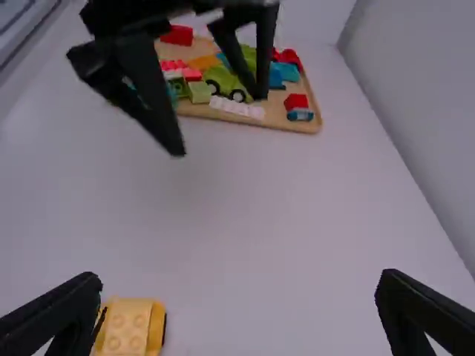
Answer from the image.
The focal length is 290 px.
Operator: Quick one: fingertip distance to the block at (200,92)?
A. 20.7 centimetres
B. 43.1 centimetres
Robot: B.
